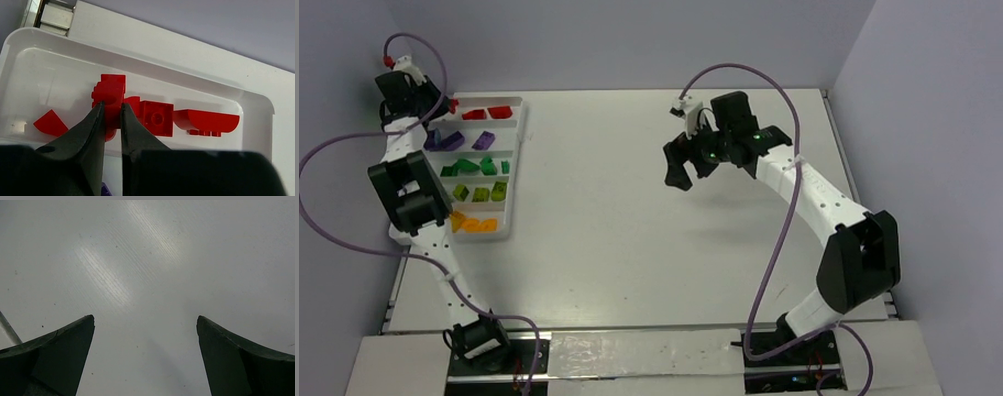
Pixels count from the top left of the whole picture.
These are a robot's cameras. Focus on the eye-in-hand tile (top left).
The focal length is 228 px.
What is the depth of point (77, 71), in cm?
22.2
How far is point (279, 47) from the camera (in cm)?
27.0
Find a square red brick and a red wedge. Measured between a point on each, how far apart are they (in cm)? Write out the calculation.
Square red brick: pixel (156, 115), depth ≈ 21.8 cm
Red wedge: pixel (50, 123), depth ≈ 19.9 cm
Difference across the image ≈ 9.6 cm
Depth difference = 21.8 - 19.9 = 1.9 cm
Total distance = √(difference across the image² + depth difference²) = √(9.6² + 1.9²) = 9.8 cm
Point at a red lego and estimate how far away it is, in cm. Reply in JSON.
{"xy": [111, 91], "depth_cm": 14.4}
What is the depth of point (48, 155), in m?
0.066
